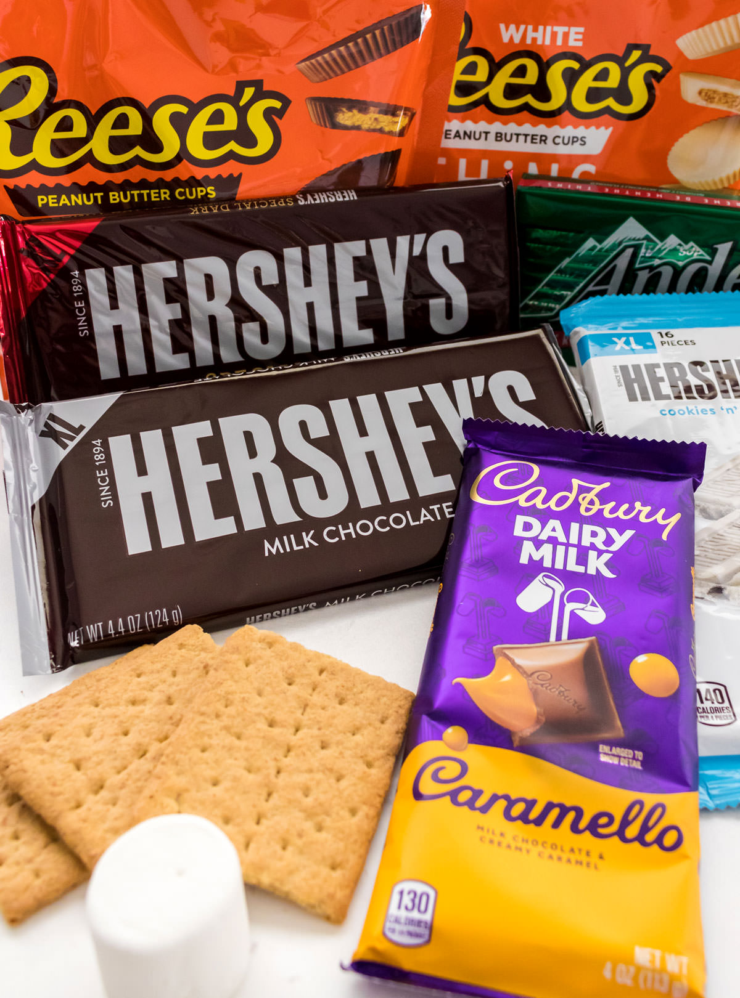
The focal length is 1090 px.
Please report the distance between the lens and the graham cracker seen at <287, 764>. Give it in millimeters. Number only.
301

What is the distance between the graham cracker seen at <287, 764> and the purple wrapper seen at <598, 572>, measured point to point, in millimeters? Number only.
107

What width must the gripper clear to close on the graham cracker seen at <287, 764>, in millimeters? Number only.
73

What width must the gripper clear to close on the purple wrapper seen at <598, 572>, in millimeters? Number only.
75

